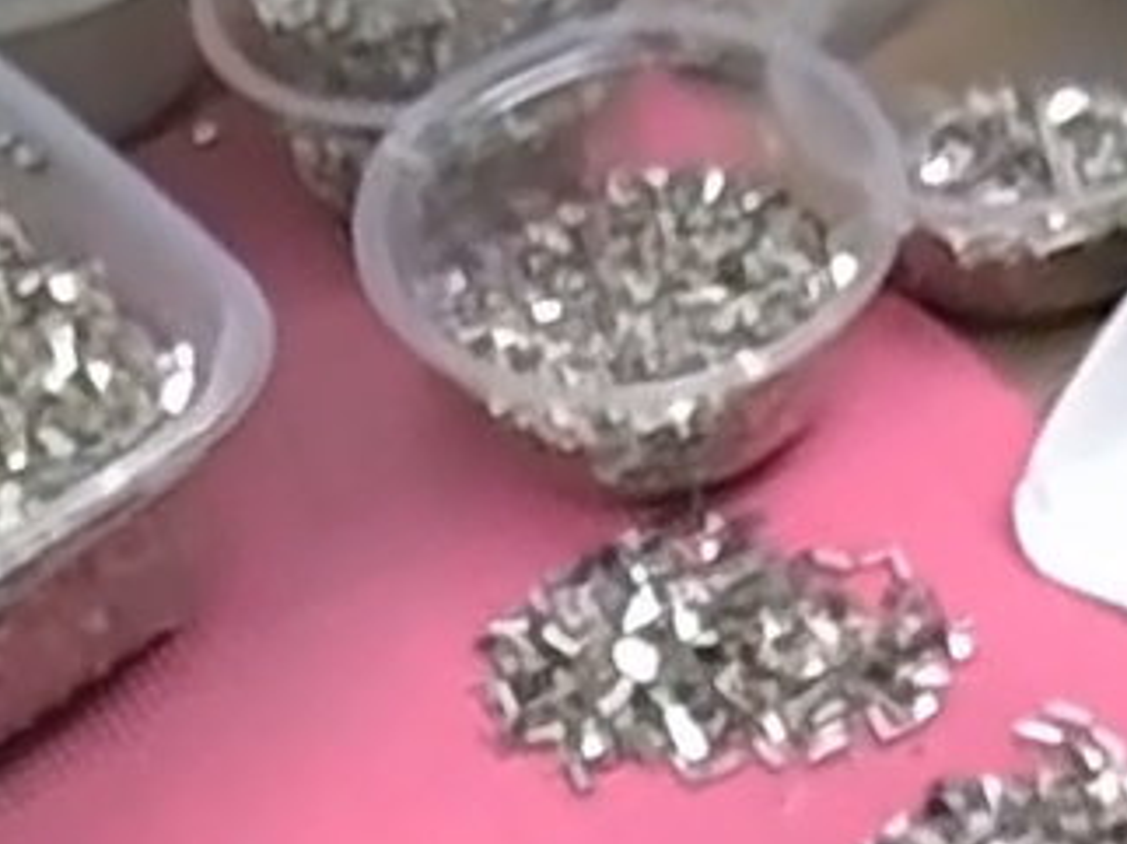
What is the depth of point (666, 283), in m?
0.528
